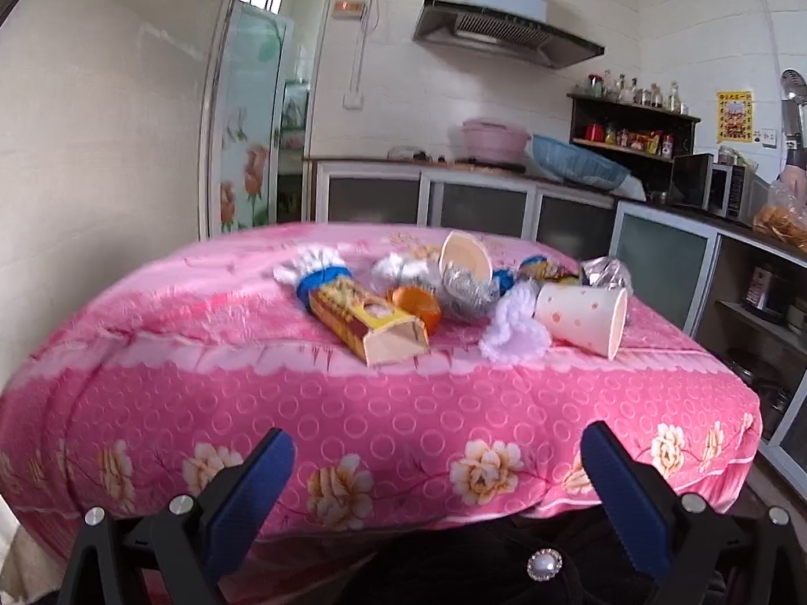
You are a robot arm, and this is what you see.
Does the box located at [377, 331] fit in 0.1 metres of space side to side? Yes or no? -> yes
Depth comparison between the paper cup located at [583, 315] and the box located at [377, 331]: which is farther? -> paper cup
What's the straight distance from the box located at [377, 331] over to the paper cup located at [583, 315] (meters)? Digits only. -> 0.190
